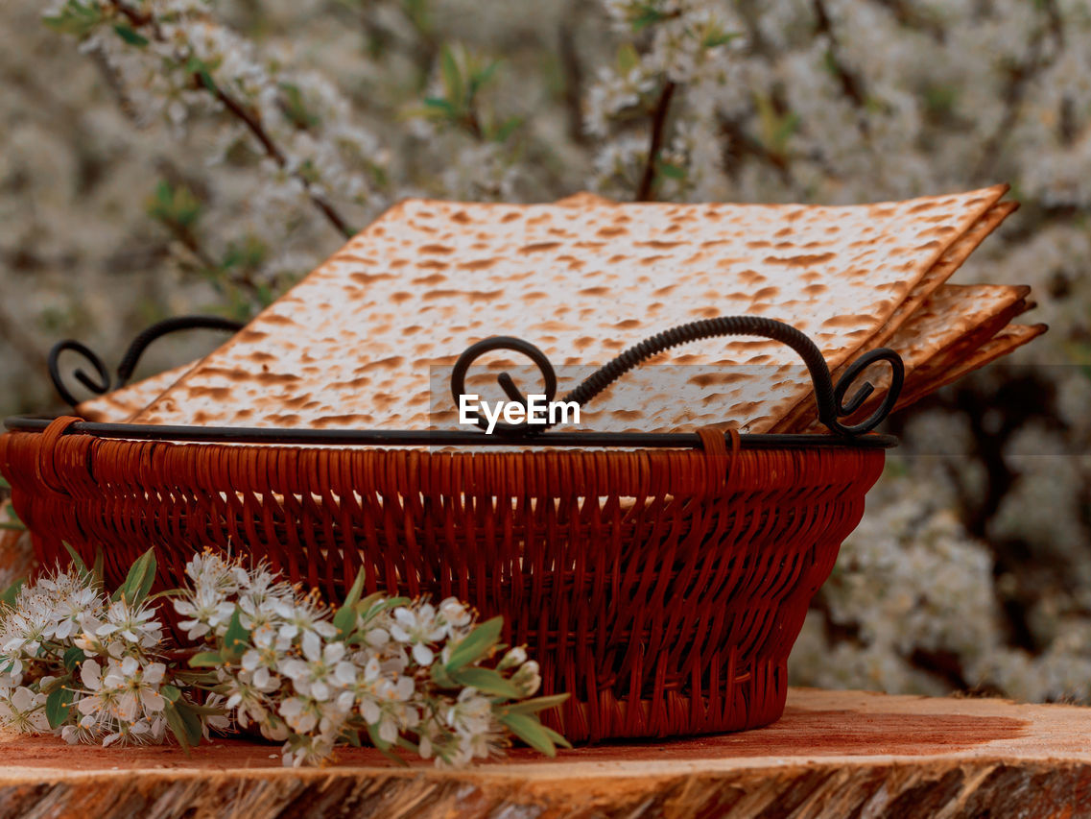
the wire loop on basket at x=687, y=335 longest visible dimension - 11.7 cm
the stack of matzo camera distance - 47.1 cm
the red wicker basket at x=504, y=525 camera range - 37.8 cm
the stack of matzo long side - 30.2 cm
